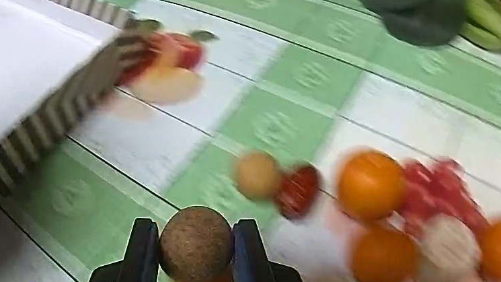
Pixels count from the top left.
[request] Would the tray at <20, 38> have to move leftward in the picture to reach its centre?
[reply] No.
[request] Placing a thin print of this photo face down on a lightbox and looking down through the paper, which side would the tray at <20, 38> appear on: right or left?
[reply] Right.
